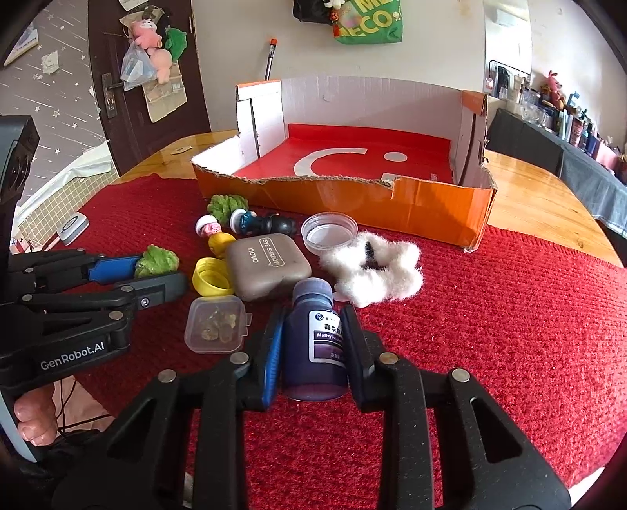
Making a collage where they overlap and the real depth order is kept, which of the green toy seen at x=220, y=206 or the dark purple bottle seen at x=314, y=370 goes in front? the dark purple bottle
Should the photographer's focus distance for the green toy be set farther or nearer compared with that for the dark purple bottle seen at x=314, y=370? farther
